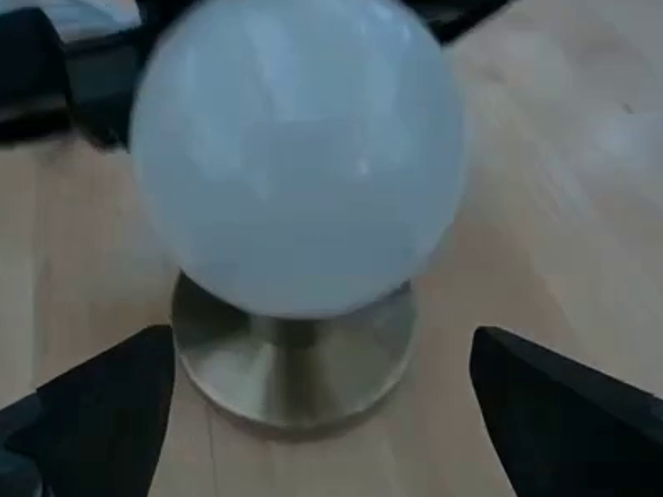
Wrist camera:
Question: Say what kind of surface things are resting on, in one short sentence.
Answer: They are on a light wooden surface.

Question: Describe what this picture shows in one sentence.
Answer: A glossy white globe on a round, brushed-metal base stands between two dark gripper fingers, with some dark objects behind it.

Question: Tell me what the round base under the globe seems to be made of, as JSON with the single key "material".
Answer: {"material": "metal"}

Question: How far is the spot at (238, 154) from where the picture was taken? Round it.
Answer: 11 cm.

Question: Work out how far the spot at (216, 44) is from the camera's viewpoint. Round it.
Answer: 11 cm.

Question: Give me the range from the camera to the spot at (491, 122). Round it.
Answer: 30 cm.

Question: Give me the range from the camera to the globe at (298, 139). Round it.
Answer: 11 cm.

